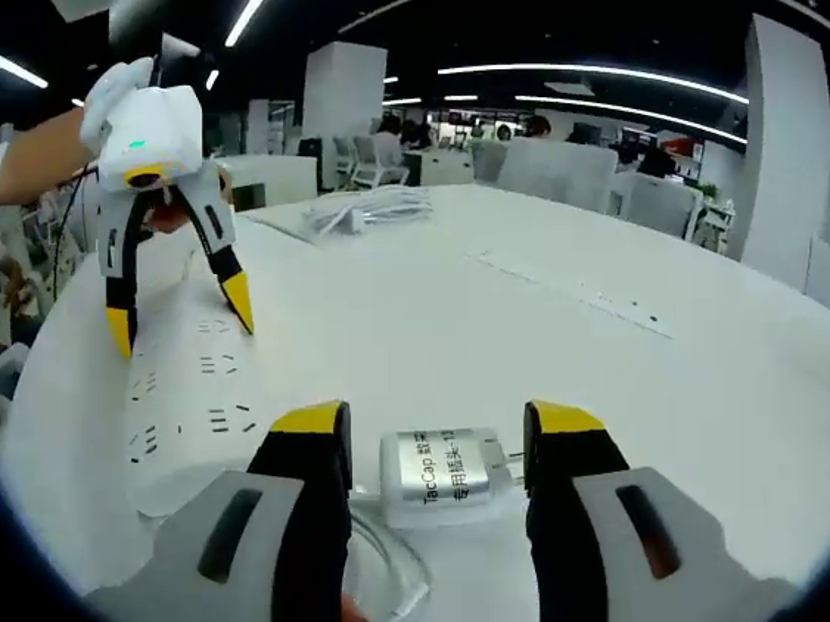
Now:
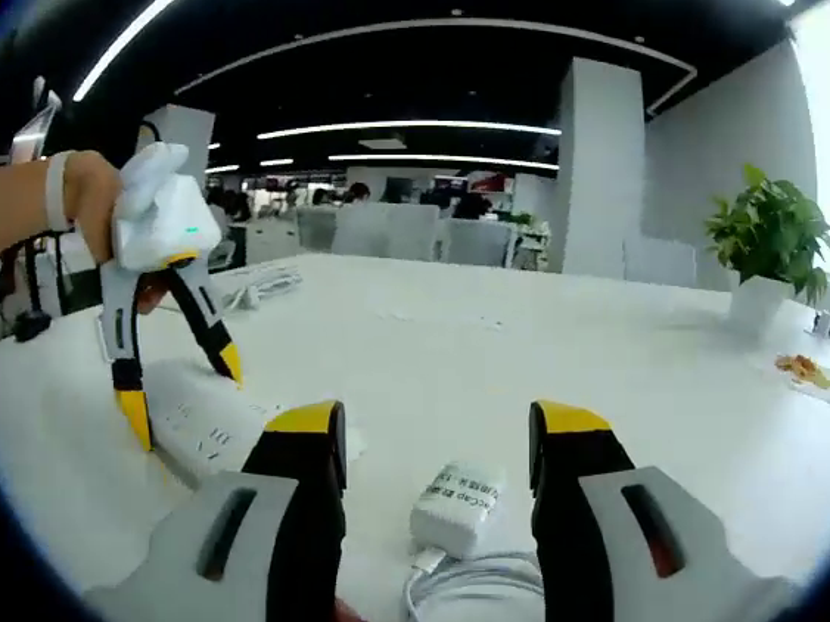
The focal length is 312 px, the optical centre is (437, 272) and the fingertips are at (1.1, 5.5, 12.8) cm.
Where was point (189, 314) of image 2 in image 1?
[201, 235]
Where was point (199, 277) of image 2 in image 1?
[207, 196]
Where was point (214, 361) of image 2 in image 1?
[223, 292]
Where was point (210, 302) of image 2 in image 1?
[218, 224]
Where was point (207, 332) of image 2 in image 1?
[213, 257]
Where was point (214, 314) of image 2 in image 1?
[221, 238]
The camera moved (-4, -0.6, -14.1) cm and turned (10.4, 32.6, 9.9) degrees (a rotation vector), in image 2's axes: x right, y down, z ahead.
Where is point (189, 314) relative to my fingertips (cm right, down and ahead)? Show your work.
Same point in image 1: (201, 235)
Lens distortion: too large to triangulate
Estimated depth ≈ 19.5 cm
Right of the camera ≈ -20.3 cm
Down from the camera ≈ 3.5 cm
From the fingertips = (right, down, depth) - fingertips = (-20.3, 3.5, 19.5) - (1.1, 5.5, 12.8) = (-21.4, -2.0, 6.7) cm
Between the fingers? no
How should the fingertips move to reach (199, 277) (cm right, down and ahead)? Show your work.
Same point in image 1: (207, 196)
Lens distortion: too large to triangulate
Estimated depth ≈ 20.5 cm
Right of the camera ≈ -19.8 cm
Down from the camera ≈ 0.5 cm
From the fingertips = (right, down, depth) - fingertips = (-19.8, 0.5, 20.5) - (1.1, 5.5, 12.8) = (-20.9, -5.0, 7.7) cm
Between the fingers? no
